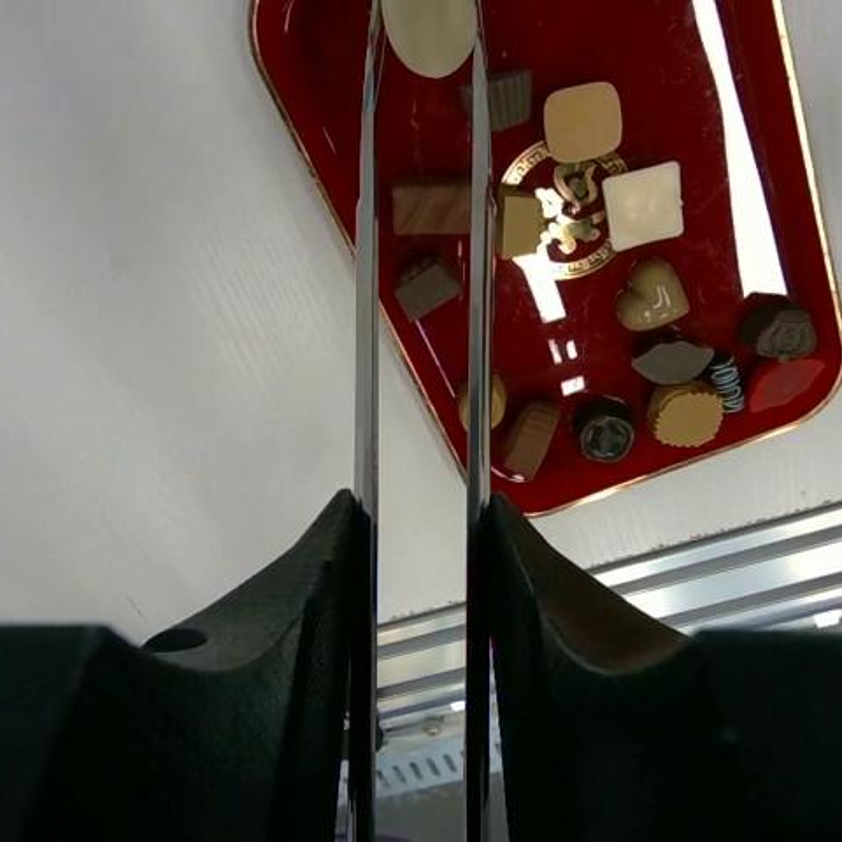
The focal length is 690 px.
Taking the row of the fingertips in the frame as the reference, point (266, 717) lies below it.
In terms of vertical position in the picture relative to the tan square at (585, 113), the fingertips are further down.
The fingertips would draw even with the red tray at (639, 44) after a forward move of 18.0 centimetres.
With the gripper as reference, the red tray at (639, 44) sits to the right.
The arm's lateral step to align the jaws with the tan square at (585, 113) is 5.8 centimetres to the right.
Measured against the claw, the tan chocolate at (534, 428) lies right.
